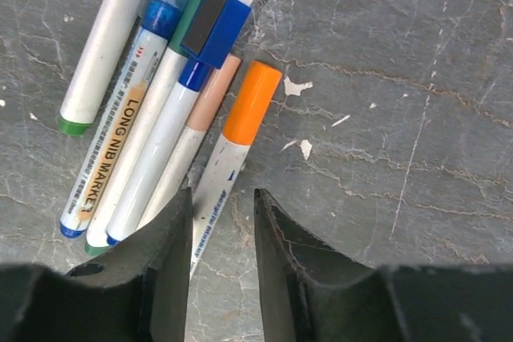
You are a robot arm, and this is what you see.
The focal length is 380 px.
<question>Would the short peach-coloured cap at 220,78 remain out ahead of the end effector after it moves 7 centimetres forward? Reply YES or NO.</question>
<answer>NO</answer>
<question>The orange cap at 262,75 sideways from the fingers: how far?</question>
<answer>1.4 centimetres right</answer>
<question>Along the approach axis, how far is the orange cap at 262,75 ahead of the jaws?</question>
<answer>2.7 centimetres</answer>
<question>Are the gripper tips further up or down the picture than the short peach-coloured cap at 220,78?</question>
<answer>down</answer>
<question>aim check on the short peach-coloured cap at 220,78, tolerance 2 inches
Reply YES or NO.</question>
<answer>YES</answer>
